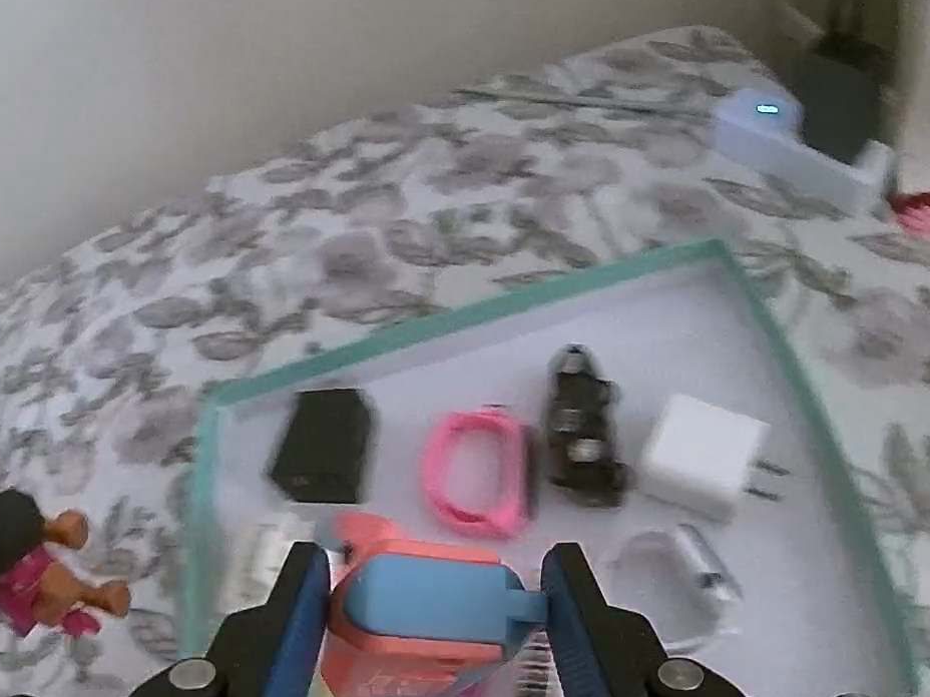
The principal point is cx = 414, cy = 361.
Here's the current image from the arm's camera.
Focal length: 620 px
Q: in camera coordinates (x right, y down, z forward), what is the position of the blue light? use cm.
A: (20.8, -17.3, 31.4)
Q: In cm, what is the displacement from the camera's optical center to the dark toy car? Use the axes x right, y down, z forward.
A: (6.2, 1.5, 24.3)
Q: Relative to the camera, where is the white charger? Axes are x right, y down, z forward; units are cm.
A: (10.7, 2.4, 22.3)
